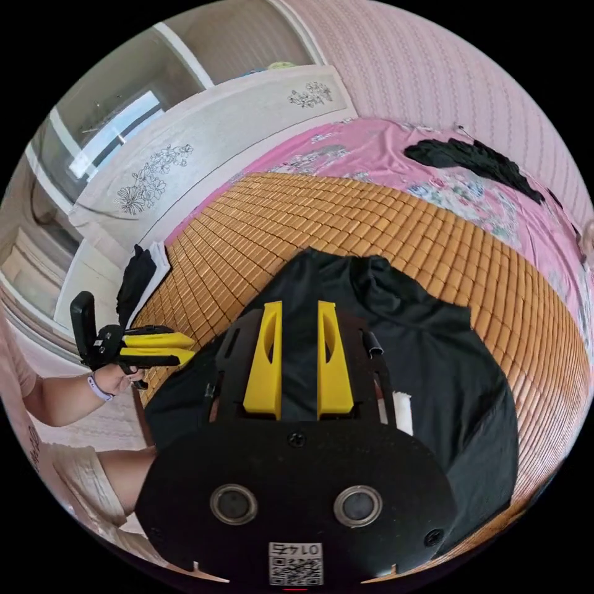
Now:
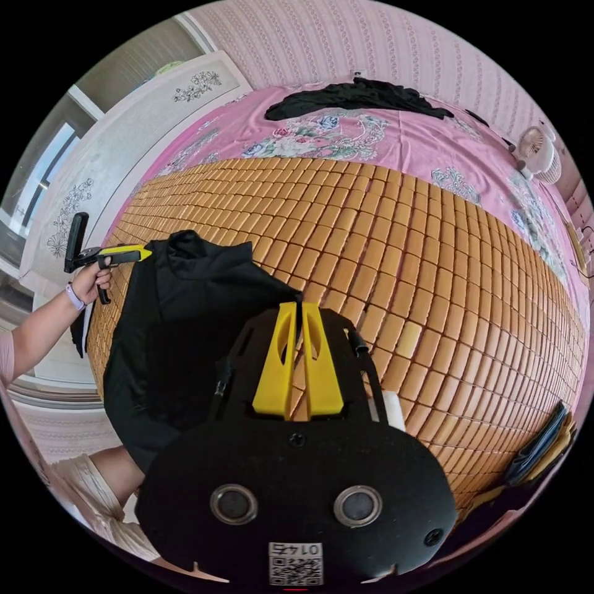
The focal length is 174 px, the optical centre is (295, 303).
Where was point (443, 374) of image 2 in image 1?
out of view
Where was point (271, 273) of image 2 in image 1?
[481, 338]
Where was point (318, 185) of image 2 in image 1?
[497, 263]
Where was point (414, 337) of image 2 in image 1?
out of view
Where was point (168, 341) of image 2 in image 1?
hidden
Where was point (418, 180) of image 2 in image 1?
[544, 279]
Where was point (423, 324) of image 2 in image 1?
out of view
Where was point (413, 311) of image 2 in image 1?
out of view
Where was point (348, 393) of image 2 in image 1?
on the gripper
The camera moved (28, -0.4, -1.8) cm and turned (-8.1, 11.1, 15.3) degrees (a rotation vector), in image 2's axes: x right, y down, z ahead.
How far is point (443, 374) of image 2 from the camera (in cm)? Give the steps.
Same point in image 1: out of view, so can't triangulate
Estimated depth ~ 15.0 cm
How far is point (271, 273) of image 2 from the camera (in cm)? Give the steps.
Same point in image 1: (481, 338)
Lens distortion: too large to triangulate
Estimated depth ~ 23.8 cm
